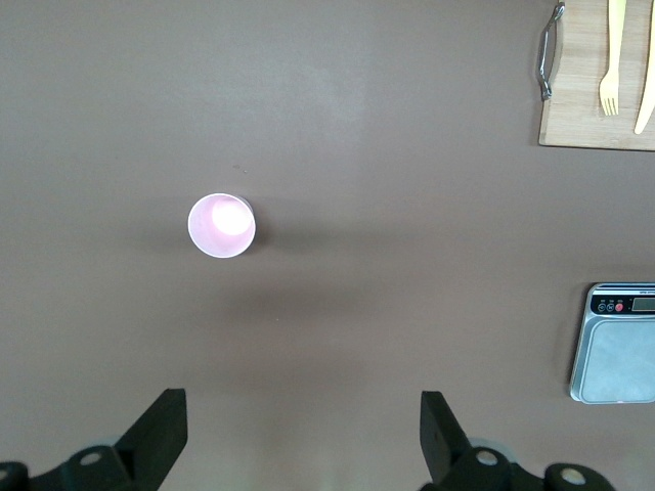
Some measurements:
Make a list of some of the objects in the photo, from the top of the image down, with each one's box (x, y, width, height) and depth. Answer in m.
1. wooden tray: [539, 0, 116, 150], 0.541 m
2. wooden fork: [599, 0, 27, 116], 0.534 m
3. pink cup: [187, 193, 69, 65], 0.533 m
4. silver digital scale: [570, 283, 85, 121], 0.616 m

